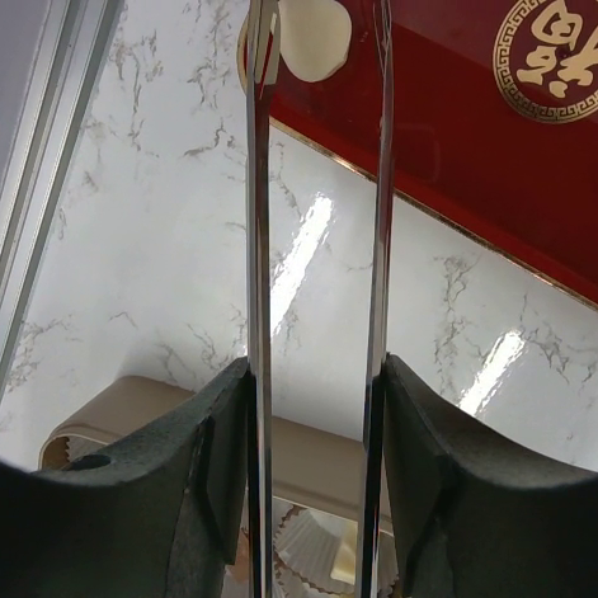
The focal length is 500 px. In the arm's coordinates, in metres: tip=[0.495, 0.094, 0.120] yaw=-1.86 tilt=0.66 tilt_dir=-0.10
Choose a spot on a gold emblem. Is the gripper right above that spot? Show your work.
Gold emblem: at (563, 51)
Spot straight below the gripper: (348, 297)
Gap right in the picture ≈ 0.090 m
Gap up in the picture ≈ 0.107 m
Picture right, in the arm's axes = (cos(yaw), sin(yaw)) = (cos(-1.86), sin(-1.86)) = (-0.285, -0.958)
Picture up, in the arm's axes = (-sin(yaw), cos(yaw)) = (0.958, -0.285)
Move = gap right × picture right + gap up × picture up = 0.090 × (-0.285, -0.958) + 0.107 × (0.958, -0.285) = (0.077, -0.117) m
Target = tip + move = (0.495, 0.094) + (0.077, -0.117) = (0.572, -0.023) m
Distance to move = √(0.077² + (-0.117)²) = 0.140 m
Lined up (within 0.02 m)? 0.140 ≥ 0.02, so no
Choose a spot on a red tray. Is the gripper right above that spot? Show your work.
Red tray: at (588, 180)
Spot straight below the gripper: (348, 297)
Gap right in the picture ≈ 0.106 m
Gap up in the picture ≈ 0.055 m
Picture right, in the arm's axes = (cos(yaw), sin(yaw)) = (cos(-1.86), sin(-1.86)) = (-0.285, -0.958)
Picture up, in the arm's axes = (-sin(yaw), cos(yaw)) = (0.958, -0.285)
Move = gap right × picture right + gap up × picture up = 0.106 × (-0.285, -0.958) + 0.055 × (0.958, -0.285) = (0.022, -0.117) m
Target = tip + move = (0.495, 0.094) + (0.022, -0.117) = (0.517, -0.023) m
Distance to move = √(0.022² + (-0.117)²) = 0.119 m
Lined up (within 0.02 m)? 0.119 ≥ 0.02, so no
